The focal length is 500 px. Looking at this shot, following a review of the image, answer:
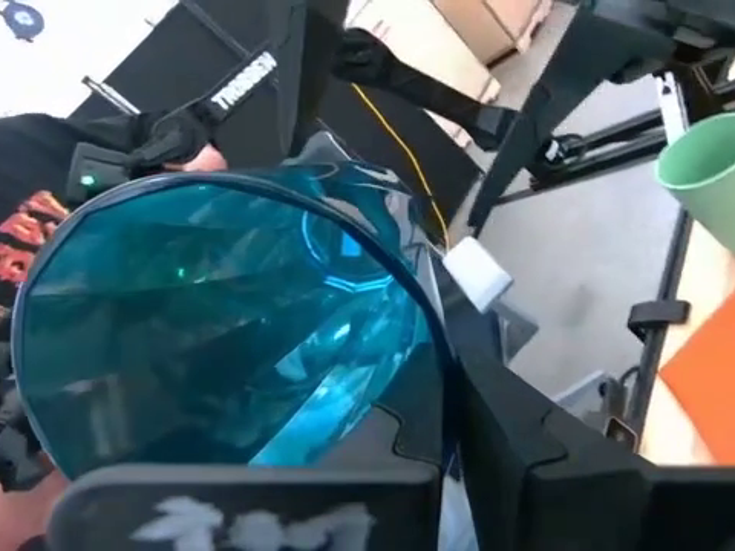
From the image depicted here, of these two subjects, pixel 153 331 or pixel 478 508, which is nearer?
pixel 478 508

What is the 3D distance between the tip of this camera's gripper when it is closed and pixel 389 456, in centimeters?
5.2

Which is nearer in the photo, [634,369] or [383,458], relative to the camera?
[383,458]

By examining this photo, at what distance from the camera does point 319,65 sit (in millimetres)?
189

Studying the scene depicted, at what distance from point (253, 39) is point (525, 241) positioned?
162.3 centimetres

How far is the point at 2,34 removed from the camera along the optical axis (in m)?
2.26

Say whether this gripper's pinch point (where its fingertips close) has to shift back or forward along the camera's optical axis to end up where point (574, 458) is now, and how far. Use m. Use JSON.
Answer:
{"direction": "back", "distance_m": 0.052}

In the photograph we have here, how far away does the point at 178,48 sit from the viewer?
229.4cm

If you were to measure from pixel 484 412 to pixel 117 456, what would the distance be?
0.11 metres

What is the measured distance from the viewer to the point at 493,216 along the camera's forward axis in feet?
8.96

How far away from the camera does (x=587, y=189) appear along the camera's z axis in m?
2.19

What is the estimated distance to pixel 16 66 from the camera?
2.27 m

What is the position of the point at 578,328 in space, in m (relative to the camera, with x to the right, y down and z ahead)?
(0.751, 0.188, 1.716)

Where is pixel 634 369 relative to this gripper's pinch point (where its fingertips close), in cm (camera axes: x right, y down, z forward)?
(25.0, 7.5, 36.9)

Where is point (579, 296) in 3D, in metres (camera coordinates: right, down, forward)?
(0.796, 0.078, 1.807)

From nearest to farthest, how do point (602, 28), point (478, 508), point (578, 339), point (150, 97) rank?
point (478, 508) → point (602, 28) → point (578, 339) → point (150, 97)

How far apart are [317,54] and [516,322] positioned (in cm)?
110.8

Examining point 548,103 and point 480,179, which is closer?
point 548,103

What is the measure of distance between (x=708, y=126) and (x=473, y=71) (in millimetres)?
3545

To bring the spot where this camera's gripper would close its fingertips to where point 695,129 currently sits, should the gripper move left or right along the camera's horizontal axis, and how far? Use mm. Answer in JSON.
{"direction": "right", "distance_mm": 287}

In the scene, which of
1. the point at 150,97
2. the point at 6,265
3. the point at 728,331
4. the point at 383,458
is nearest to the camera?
the point at 383,458

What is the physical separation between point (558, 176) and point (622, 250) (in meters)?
1.19

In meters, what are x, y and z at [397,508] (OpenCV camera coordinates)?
(0.002, 0.016, 0.034)

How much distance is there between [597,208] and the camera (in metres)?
2.04

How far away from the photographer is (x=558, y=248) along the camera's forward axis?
2087 millimetres

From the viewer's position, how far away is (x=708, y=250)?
1.628 ft

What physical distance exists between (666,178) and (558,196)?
203.1 cm
